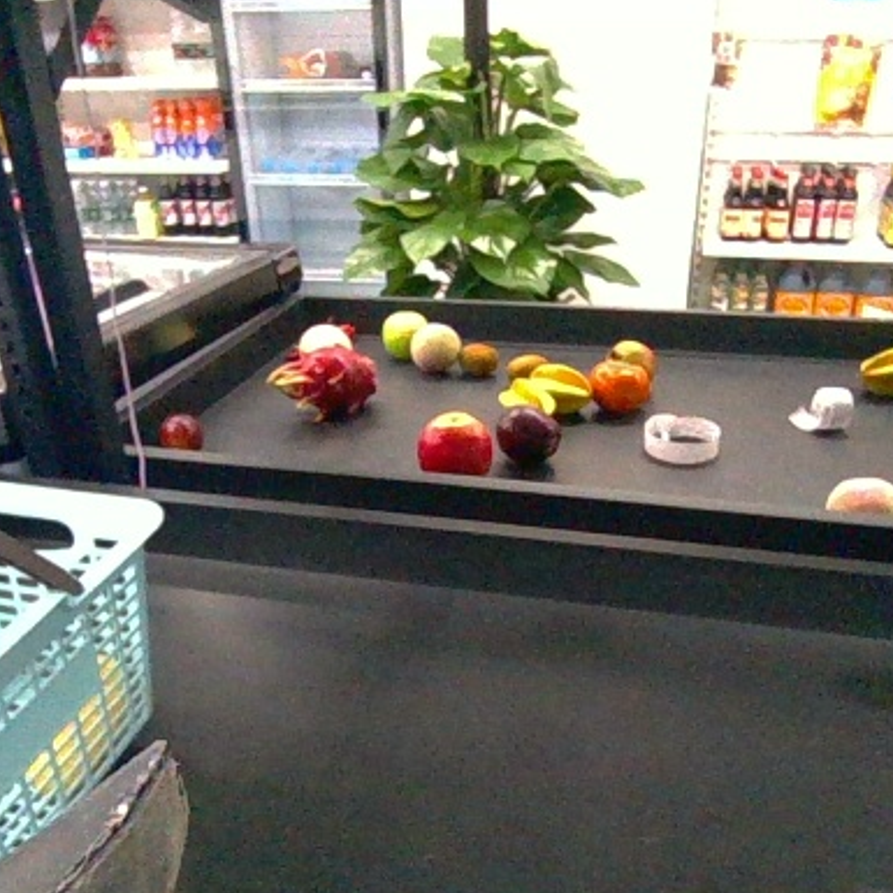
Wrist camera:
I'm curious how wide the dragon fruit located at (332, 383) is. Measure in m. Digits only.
0.12
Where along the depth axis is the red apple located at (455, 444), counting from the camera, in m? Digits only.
1.14
